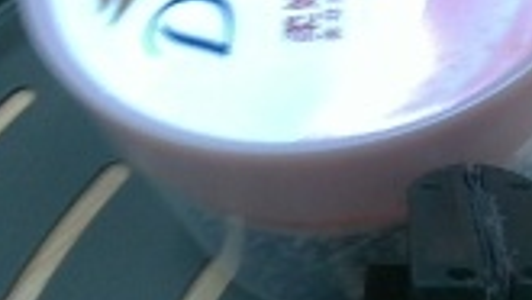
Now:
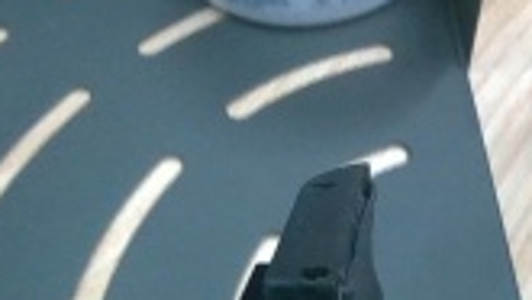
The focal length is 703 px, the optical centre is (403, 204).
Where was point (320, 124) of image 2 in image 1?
hidden
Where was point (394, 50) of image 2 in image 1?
hidden
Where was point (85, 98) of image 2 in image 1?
[121, 178]
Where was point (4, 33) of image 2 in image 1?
[28, 99]
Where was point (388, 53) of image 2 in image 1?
hidden
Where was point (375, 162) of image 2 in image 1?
hidden
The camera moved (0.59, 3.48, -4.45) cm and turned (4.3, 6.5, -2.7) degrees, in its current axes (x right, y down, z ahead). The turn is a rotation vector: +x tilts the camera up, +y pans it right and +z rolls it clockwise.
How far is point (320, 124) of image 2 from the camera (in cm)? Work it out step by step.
Match in image 1: hidden, so can't triangulate
Depth by eye ~ 21.1 cm
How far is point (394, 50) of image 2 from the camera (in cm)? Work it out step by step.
Match in image 1: hidden, so can't triangulate
Depth by eye ~ 22.8 cm
